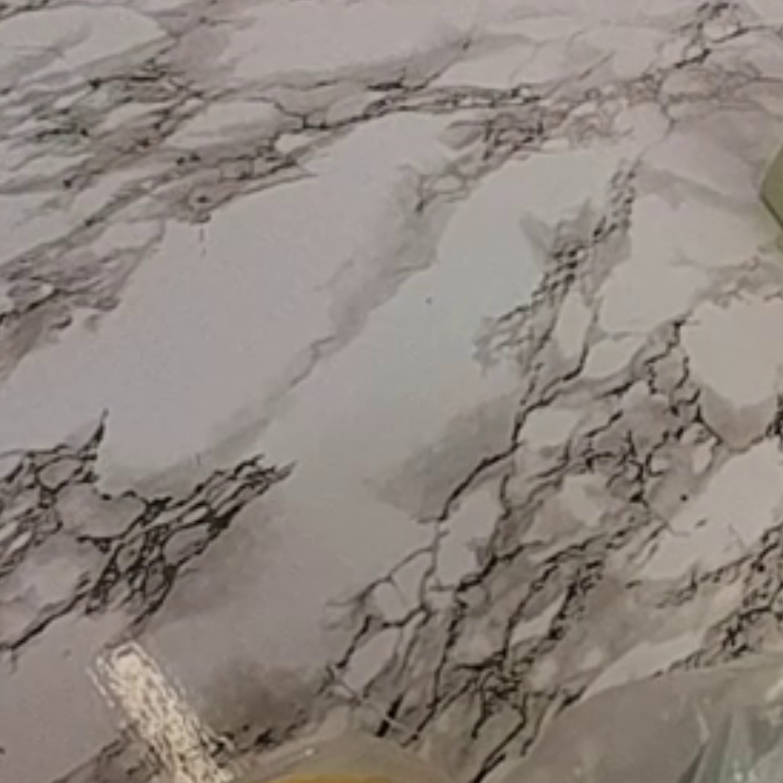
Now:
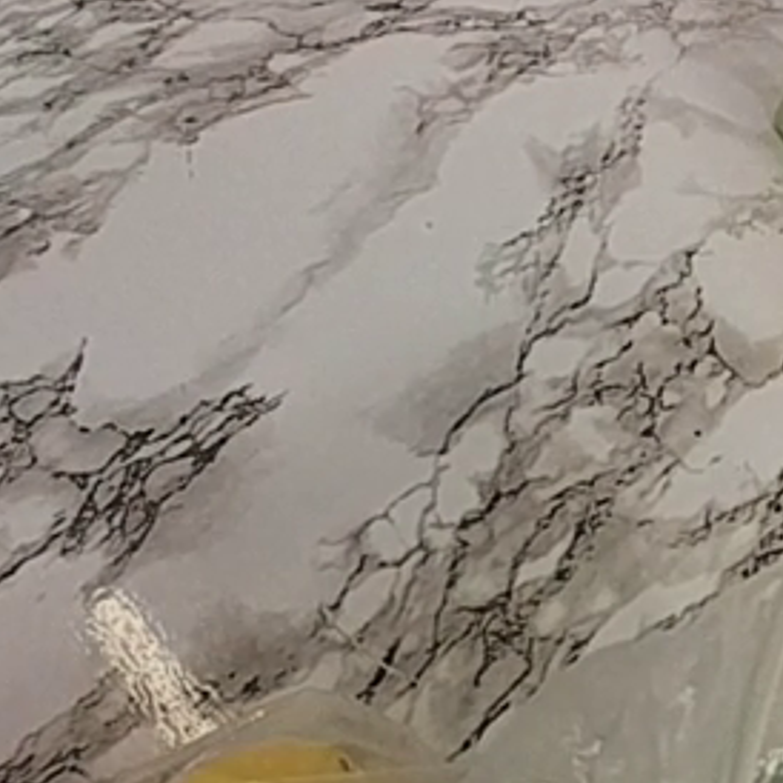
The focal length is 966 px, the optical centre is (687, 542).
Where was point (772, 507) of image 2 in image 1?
[756, 567]
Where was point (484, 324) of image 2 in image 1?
[481, 396]
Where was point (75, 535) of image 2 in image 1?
[99, 596]
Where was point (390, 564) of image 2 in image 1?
[393, 624]
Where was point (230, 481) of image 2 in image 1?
[243, 546]
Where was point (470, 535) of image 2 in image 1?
[468, 597]
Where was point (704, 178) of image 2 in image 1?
[692, 250]
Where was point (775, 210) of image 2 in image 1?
[760, 278]
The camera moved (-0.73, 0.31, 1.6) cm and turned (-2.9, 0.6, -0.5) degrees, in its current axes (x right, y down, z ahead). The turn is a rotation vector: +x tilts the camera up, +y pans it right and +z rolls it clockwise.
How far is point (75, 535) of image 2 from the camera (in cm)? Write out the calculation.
In image 1: (99, 596)
Lens distortion: too large to triangulate
Estimated depth ≈ 20.1 cm
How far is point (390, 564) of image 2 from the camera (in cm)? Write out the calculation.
In image 1: (393, 624)
Lens distortion: too large to triangulate
Estimated depth ≈ 23.3 cm
